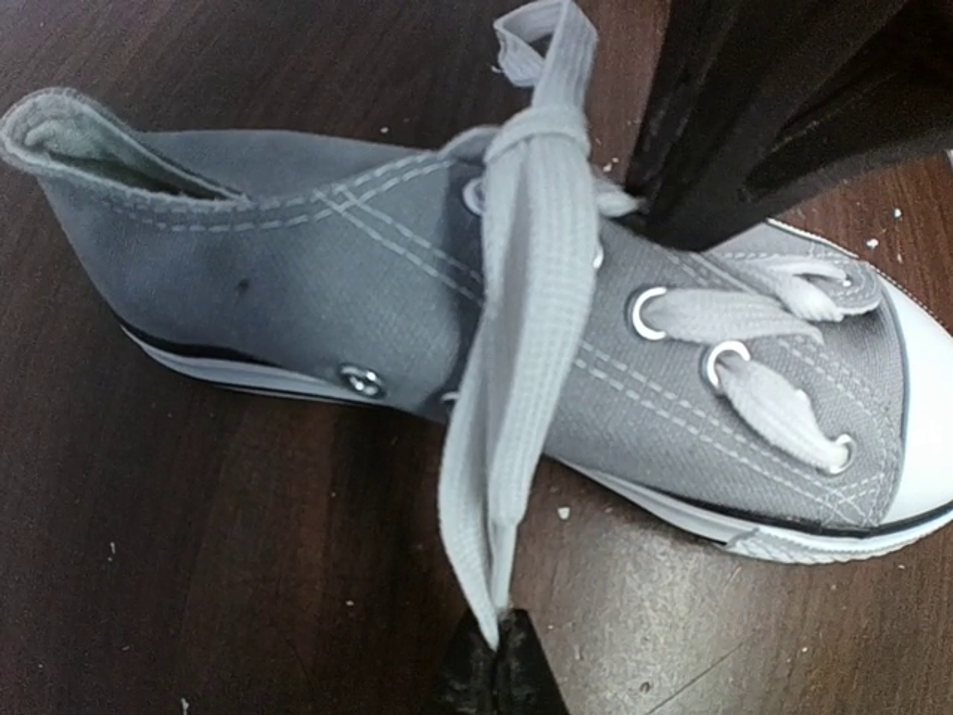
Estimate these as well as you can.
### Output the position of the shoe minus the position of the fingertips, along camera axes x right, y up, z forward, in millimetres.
(43, 51, -16)

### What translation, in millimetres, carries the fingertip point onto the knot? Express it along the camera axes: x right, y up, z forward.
(10, 90, -25)

